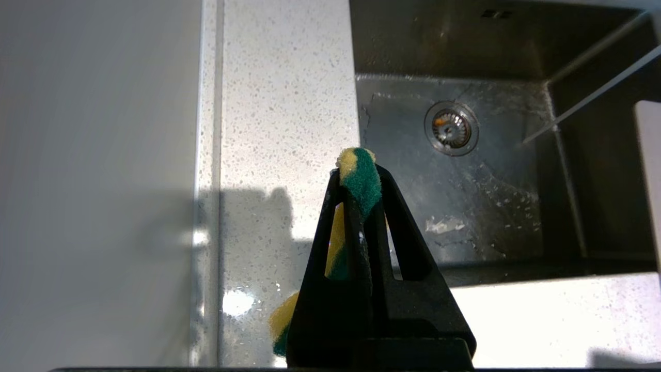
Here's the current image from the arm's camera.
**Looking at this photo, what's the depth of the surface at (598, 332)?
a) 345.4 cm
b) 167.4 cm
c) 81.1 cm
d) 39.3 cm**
d)

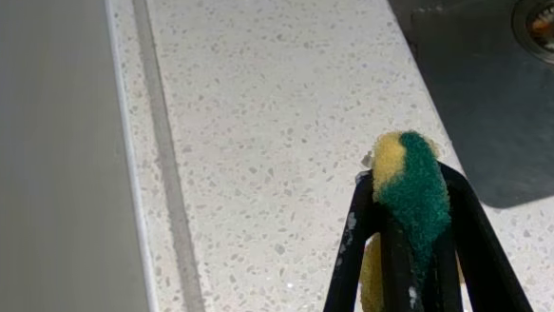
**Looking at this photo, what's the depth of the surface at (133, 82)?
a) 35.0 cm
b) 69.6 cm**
a)

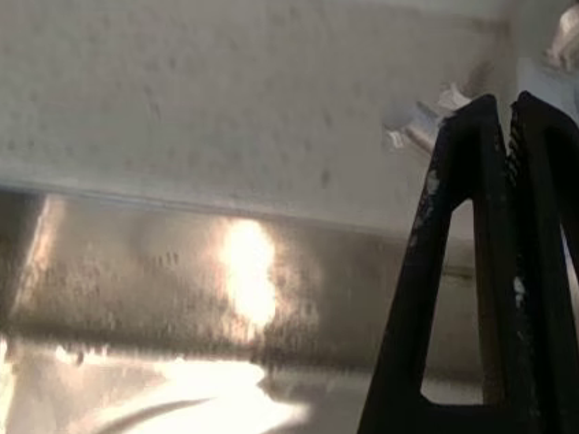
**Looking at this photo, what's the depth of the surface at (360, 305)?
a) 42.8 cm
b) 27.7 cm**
a)

